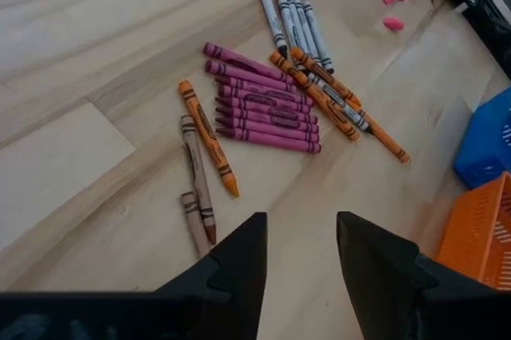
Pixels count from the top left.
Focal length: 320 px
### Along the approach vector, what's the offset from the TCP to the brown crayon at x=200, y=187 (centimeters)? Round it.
Close to 11 centimetres.

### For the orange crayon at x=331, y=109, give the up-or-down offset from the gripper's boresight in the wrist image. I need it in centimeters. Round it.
You need 1 centimetre up.

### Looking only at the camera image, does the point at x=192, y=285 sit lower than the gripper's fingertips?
Yes.

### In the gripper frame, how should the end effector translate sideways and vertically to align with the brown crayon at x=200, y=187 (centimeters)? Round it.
You'd move 6 centimetres to the left and 3 centimetres down.

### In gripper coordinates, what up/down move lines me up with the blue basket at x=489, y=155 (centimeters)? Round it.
The up/down move of the end effector in its own frame that lines it up with the blue basket at x=489, y=155 is 4 centimetres down.

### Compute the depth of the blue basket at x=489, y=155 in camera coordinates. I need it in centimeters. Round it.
Close to 33 centimetres.

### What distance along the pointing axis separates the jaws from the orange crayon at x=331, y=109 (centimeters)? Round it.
The orange crayon at x=331, y=109: 20 centimetres.

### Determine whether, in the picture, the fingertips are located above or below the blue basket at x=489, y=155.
In the picture, the fingertips are below the blue basket at x=489, y=155.

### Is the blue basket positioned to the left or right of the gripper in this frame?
Right, I think.

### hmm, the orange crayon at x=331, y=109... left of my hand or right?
Hmm, right.

